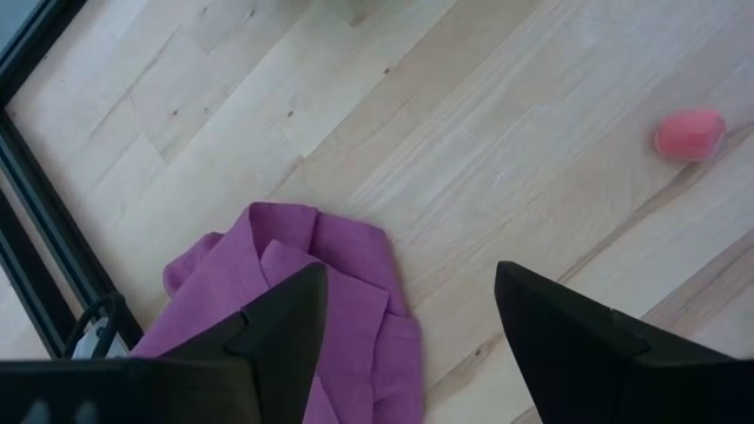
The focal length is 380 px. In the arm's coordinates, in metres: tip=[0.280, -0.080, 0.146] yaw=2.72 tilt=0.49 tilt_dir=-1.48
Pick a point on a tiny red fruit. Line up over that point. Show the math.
Tiny red fruit: pixel (689, 132)
Where the gripper would land: (454, 260)
Gap right in the image ≈ 0.133 m
Gap up in the image ≈ 0.072 m
Image right, in the arm's axes = (cos(yaw), sin(yaw)) = (cos(2.72), sin(2.72)) = (-0.912, 0.409)
Image up, in the arm's axes = (-sin(yaw), cos(yaw)) = (-0.409, -0.912)
Move = gap right * image right + gap up * image up = 0.133 * (-0.912, 0.409) + 0.072 * (-0.409, -0.912) = (-0.151, -0.011) m
Goal = tip + move = (0.280, -0.080) + (-0.151, -0.011) = (0.129, -0.091) m
Distance to move = sqrt((-0.151)^2 + (-0.011)^2) = 0.151 m
Lined up already (within 0.02 m)? 0.151 >= 0.02, so no
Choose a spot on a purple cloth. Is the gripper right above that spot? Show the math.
Purple cloth: pixel (351, 316)
Where the gripper would land: (454, 260)
Gap right in the image ≈ -0.064 m
Gap up in the image ≈ -0.035 m
Image right, in the arm's axes = (cos(yaw), sin(yaw)) = (cos(2.72), sin(2.72)) = (-0.912, 0.409)
Image up, in the arm's axes = (-sin(yaw), cos(yaw)) = (-0.409, -0.912)
Move = gap right * image right + gap up * image up = -0.064 * (-0.912, 0.409) + (-0.035) * (-0.409, -0.912) = (0.073, 0.006) m
Goal = tip + move = (0.280, -0.080) + (0.073, 0.006) = (0.353, -0.074) m
Distance to move = sqrt(0.073^2 + 0.006^2) = 0.073 m
Lined up (within 0.02 m)? 0.073 >= 0.02, so no
